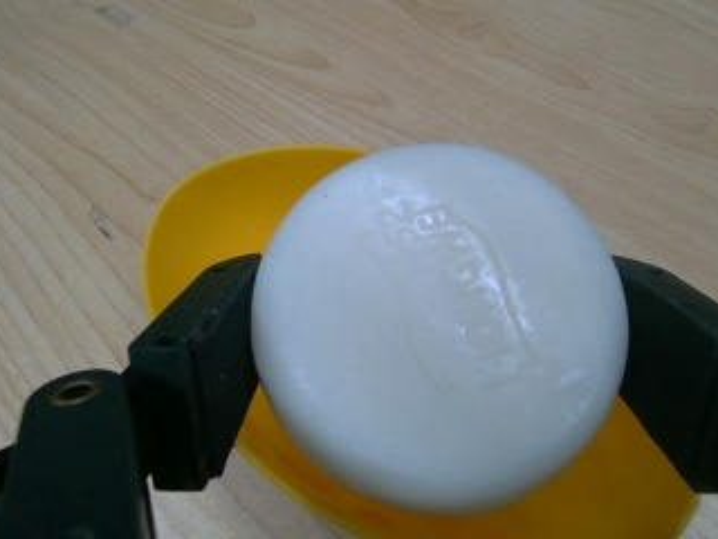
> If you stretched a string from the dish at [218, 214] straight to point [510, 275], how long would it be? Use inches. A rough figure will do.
3 inches
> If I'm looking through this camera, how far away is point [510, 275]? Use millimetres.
64 millimetres
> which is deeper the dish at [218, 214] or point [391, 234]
the dish at [218, 214]
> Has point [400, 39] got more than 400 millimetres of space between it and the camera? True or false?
false
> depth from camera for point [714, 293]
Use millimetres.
152 millimetres
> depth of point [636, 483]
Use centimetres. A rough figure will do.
8 centimetres
